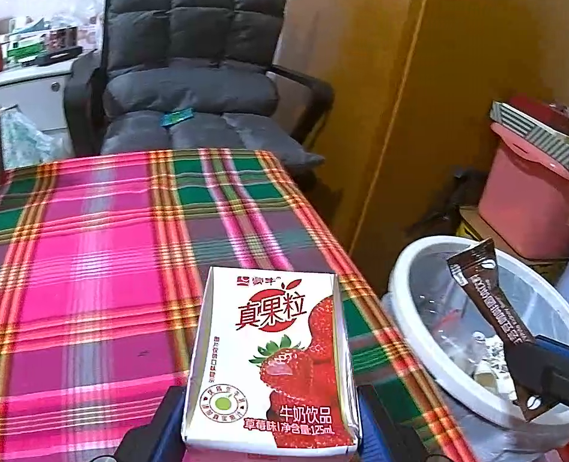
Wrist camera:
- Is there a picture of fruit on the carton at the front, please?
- Yes, the carton has a picture of strawberries on it.
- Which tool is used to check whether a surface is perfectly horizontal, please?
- A spirit level
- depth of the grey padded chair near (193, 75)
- 80.1 centimeters, roughly.
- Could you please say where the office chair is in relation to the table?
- The office chair is behind the table, at its far side.
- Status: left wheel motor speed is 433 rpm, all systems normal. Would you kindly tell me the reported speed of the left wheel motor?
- 433 rpm
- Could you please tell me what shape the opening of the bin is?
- Round
